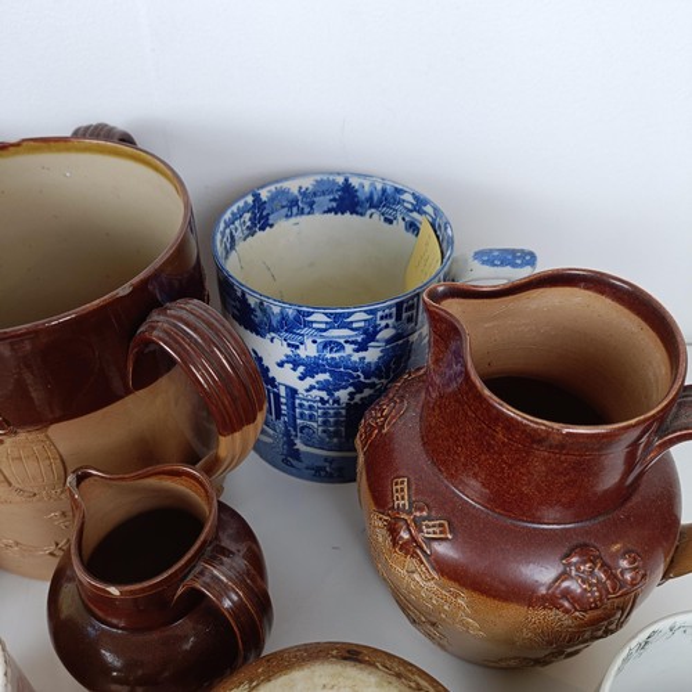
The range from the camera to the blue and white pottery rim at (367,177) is fifty-three centimetres.
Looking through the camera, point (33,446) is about forty-three centimetres away.
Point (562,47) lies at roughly fifty centimetres from the camera.
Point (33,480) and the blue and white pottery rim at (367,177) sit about twenty-one centimetres from each other.
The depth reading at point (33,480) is forty-four centimetres.
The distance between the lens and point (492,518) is forty-two centimetres.
